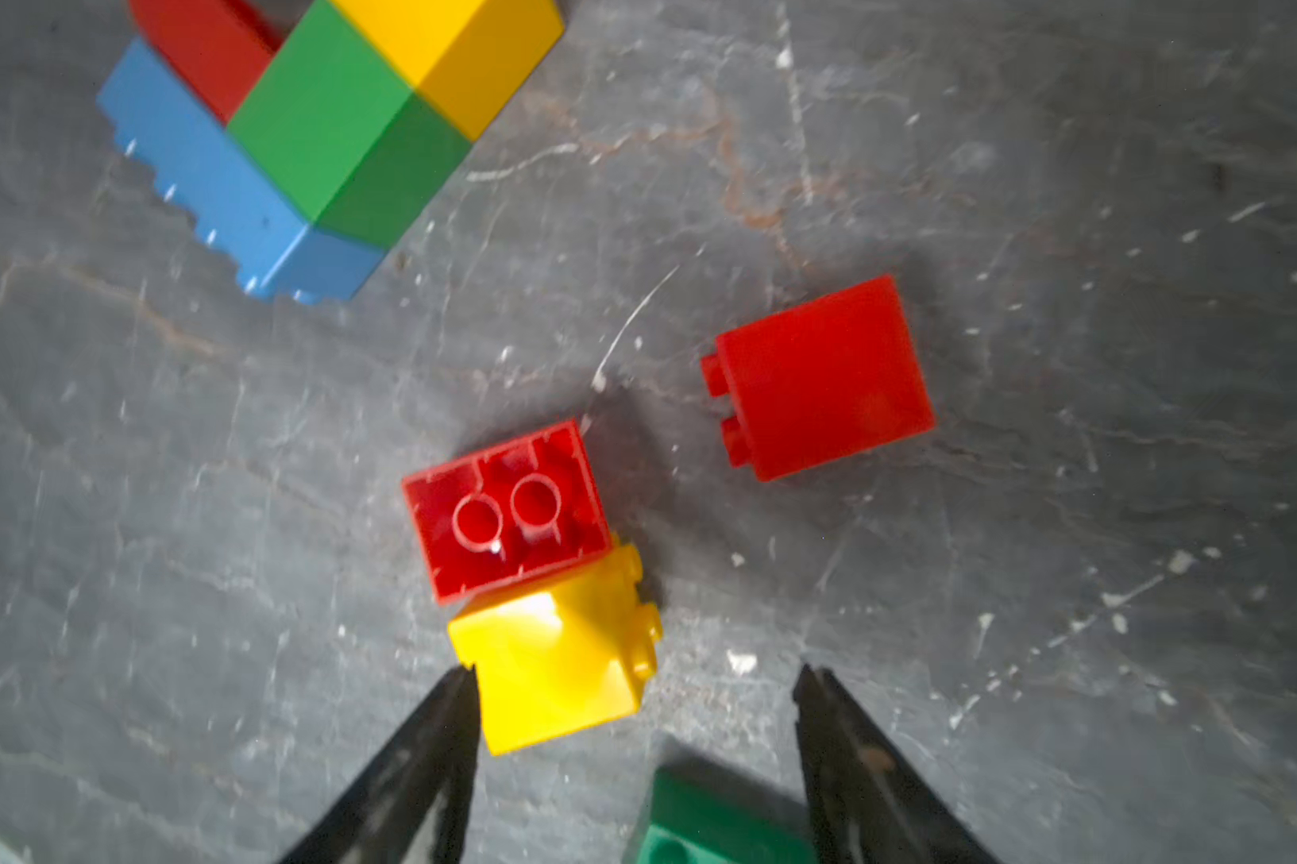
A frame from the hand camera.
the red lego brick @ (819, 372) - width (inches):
1.5
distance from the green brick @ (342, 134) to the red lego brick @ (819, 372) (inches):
4.7
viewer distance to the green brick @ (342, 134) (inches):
4.9
